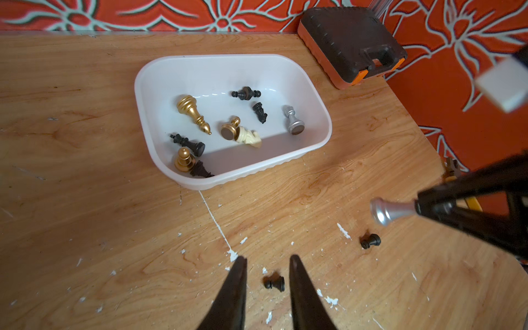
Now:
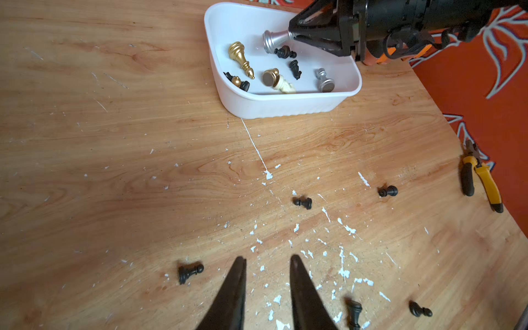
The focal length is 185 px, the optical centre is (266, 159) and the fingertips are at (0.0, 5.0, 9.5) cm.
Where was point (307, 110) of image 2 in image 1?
[274, 164]
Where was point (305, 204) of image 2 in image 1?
[277, 286]
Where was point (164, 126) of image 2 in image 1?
[97, 222]
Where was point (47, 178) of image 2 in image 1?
out of view
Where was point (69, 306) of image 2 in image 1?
out of view
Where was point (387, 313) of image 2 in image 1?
out of view
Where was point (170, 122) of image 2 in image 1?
[105, 214]
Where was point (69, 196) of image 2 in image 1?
out of view
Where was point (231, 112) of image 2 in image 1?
[183, 185]
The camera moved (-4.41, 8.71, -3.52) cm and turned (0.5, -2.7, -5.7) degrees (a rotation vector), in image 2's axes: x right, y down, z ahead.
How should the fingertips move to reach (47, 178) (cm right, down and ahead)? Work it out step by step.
In image 1: out of view, so can't triangulate
Depth ≈ 18.4 cm
Right of the camera = (x − centre x) × depth / focal length = (47 − 266) × 18.4 / 185 = -21.8 cm
Down from the camera = (y − centre y) × depth / focal length = (178 − 159) × 18.4 / 185 = 1.9 cm
From the fingertips = (right, down, depth) − fingertips = (-21.8, 1.9, 18.4) − (0.0, 5.0, 9.5) = (-21.8, -3.1, 8.9) cm
Between the fingers? no
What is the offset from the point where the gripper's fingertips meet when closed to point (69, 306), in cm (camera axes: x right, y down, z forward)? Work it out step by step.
In image 1: out of view, so can't triangulate
Depth ≈ 15.8 cm
Right of the camera ≈ -16.9 cm
Down from the camera ≈ 11.7 cm
From the fingertips = (right, down, depth) − fingertips = (-16.9, 11.7, 15.8) − (0.0, 5.0, 9.5) = (-16.9, 6.7, 6.3) cm
Between the fingers? no
